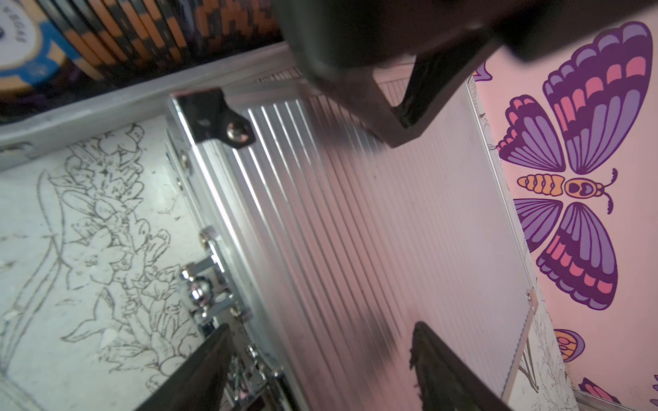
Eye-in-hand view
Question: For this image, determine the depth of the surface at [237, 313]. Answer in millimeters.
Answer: about 86 mm

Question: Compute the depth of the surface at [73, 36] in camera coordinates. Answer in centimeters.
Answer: about 7.5 cm

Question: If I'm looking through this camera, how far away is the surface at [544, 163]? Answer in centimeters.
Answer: about 35.6 cm

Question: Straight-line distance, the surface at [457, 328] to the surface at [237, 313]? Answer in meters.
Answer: about 0.119 m

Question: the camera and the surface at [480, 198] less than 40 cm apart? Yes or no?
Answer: yes

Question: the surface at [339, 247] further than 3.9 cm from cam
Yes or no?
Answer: yes

